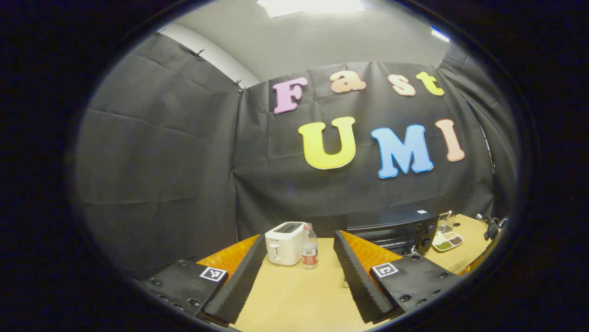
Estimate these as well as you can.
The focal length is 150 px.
Query: Find the real distance, not the image one, between the oven at <397, 228> and the toaster at <285, 236>. Answer in centimetres.
Result: 40.8
Query: What is the depth value of the oven at <397, 228>? Answer in centimetres.
Result: 36.4
Query: Check if the point at <232, 193> is closer to camera than the toaster at <285, 236>. Yes or no?
Result: no
